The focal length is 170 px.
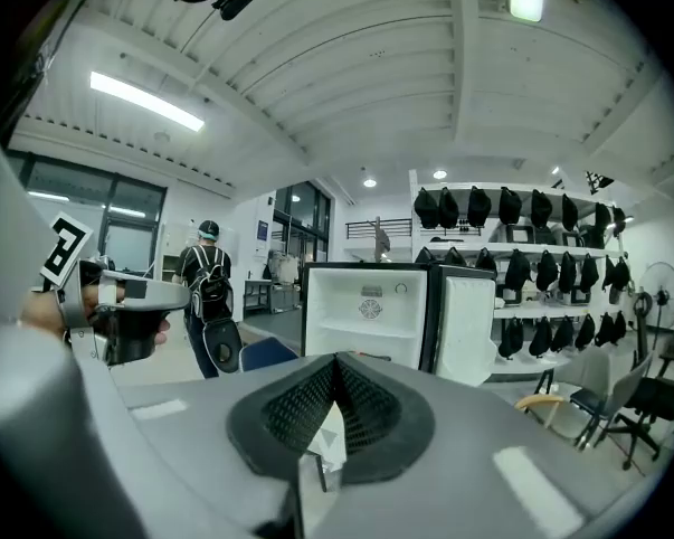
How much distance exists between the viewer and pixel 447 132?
4.899 ft

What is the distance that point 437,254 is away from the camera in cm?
106.9

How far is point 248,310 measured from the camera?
341.1 centimetres

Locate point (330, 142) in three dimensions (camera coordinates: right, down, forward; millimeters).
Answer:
(-92, -1760, 2029)

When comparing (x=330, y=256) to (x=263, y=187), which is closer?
(x=263, y=187)

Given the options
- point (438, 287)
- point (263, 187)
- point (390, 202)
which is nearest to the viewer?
point (438, 287)

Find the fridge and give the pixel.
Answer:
[367,315]

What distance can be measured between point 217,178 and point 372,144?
9.609 feet

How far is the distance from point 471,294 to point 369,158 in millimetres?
2106

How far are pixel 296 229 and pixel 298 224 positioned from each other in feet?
0.791

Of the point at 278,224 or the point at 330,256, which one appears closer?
the point at 278,224

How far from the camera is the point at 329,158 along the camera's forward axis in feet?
7.075

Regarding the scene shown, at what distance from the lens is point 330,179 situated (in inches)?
226.32

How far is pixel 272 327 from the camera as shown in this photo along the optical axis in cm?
306.2

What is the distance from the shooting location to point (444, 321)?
0.422m

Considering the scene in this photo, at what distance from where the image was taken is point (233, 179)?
2810mm

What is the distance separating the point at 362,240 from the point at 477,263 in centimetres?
582.0

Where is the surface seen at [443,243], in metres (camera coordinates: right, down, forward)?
(0.720, -0.180, 1.032)
